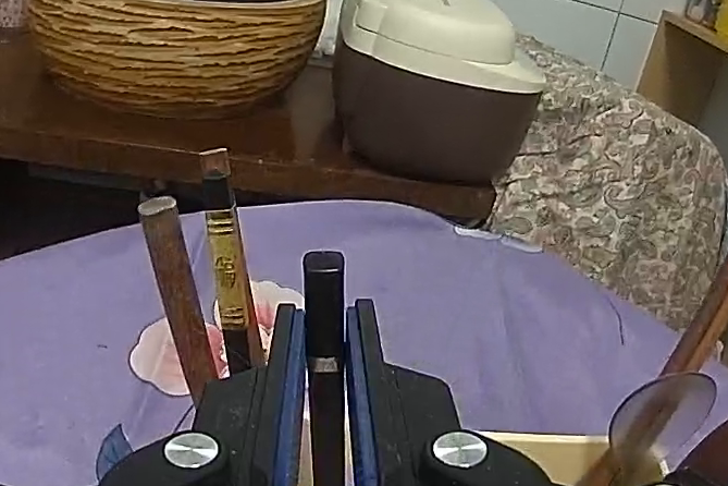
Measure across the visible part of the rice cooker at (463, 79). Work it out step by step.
Physical size ≈ 22.3 cm
Edge pixels: (335, 63), (542, 89)
Apparent size = √((542 − 335)² + (89 − 63)²) = 209 px
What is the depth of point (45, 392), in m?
0.341
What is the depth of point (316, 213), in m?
0.546
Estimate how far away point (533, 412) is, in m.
0.405
